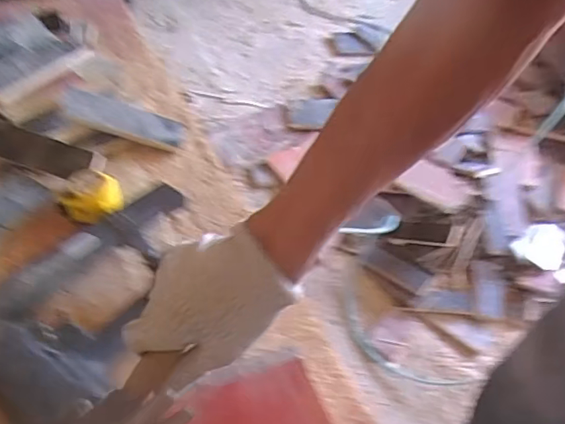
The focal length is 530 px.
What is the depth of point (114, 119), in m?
0.716
